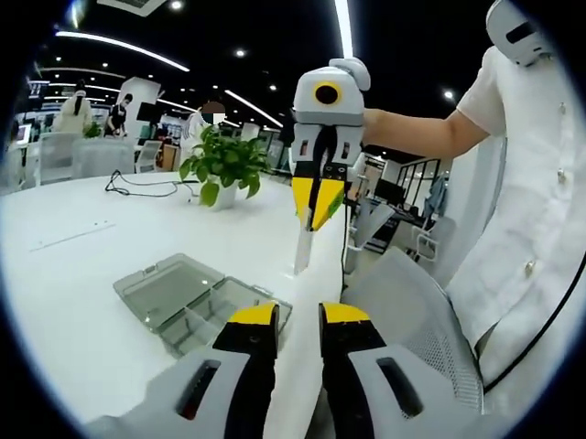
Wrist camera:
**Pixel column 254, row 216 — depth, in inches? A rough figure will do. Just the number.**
29

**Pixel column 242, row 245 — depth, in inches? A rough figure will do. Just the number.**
19

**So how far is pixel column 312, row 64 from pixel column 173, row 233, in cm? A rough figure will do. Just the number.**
382

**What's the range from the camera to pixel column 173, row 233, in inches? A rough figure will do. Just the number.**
17

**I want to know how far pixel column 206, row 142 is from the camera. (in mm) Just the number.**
633

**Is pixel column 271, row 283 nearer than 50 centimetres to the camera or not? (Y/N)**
Y

